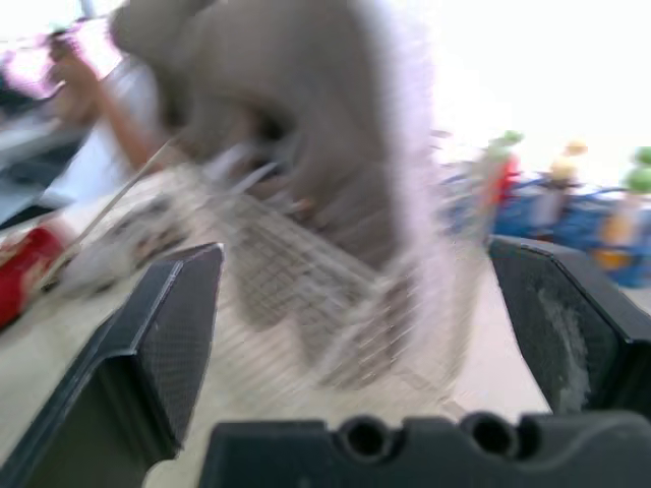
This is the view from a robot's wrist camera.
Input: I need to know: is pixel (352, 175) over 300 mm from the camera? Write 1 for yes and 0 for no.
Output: 0
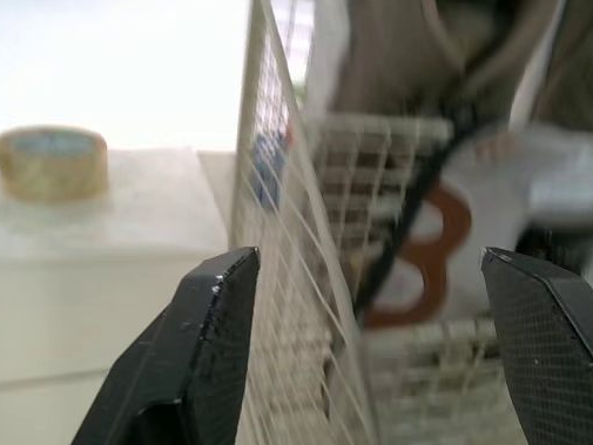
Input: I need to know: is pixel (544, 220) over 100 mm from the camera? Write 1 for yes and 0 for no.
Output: 1
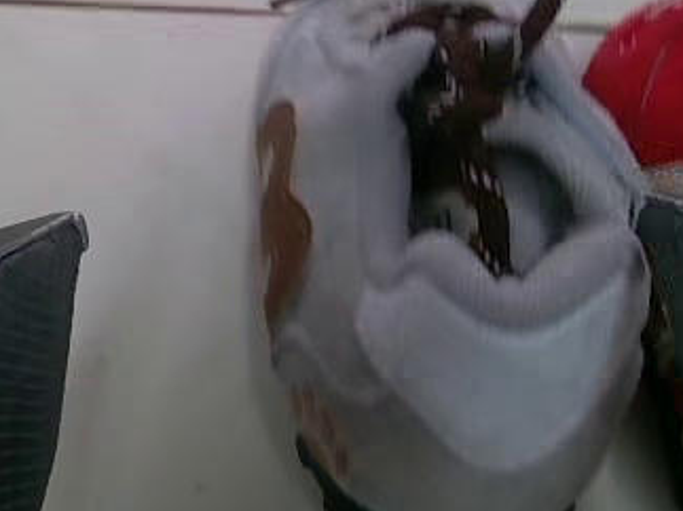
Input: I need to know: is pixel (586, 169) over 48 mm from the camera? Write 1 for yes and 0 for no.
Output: 1
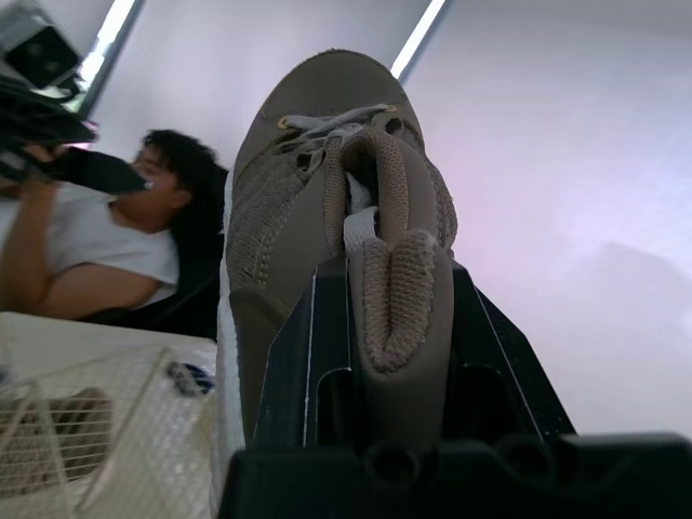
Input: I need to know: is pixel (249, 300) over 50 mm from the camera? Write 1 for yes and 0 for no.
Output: 1
